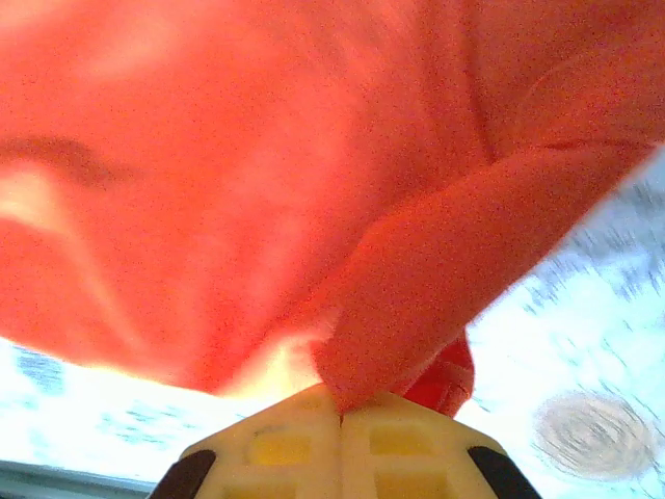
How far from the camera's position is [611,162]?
11.0 centimetres

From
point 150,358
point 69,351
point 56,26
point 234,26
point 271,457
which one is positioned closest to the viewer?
point 271,457

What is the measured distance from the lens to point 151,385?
0.22m

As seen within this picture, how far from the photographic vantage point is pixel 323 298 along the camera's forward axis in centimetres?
15.2

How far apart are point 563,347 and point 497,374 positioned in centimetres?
2.5

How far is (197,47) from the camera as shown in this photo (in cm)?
15.0

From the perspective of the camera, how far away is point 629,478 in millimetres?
138

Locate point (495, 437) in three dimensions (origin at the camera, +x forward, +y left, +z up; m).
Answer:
(0.153, -0.061, -0.071)

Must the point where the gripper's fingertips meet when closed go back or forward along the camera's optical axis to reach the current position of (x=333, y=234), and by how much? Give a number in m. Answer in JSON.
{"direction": "forward", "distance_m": 0.058}

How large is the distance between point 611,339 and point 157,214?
180mm

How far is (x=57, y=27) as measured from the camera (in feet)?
0.56

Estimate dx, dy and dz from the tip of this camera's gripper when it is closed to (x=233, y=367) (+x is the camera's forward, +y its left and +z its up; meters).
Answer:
(0.091, 0.048, -0.018)

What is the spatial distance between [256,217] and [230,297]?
1.55 inches

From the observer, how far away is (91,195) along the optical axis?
0.616 ft

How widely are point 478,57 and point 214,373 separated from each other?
16.6cm

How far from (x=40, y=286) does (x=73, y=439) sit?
0.13 m

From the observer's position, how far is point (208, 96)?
0.509ft

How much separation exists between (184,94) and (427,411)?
0.14 meters

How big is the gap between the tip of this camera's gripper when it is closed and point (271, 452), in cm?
2.5

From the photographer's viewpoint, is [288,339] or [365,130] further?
[288,339]

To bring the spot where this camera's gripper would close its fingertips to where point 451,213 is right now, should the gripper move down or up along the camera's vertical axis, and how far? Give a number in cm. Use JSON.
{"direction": "up", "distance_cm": 4.6}

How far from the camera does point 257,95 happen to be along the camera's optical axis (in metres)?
0.15

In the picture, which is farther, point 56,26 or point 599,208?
point 56,26

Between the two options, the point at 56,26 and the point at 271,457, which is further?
the point at 56,26

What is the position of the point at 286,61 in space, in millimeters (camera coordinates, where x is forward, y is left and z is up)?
(140, 17, 65)

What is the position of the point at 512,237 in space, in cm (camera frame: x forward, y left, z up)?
(11.8, -5.2, 0.3)

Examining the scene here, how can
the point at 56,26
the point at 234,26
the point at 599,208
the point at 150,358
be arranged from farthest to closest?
the point at 150,358, the point at 56,26, the point at 234,26, the point at 599,208
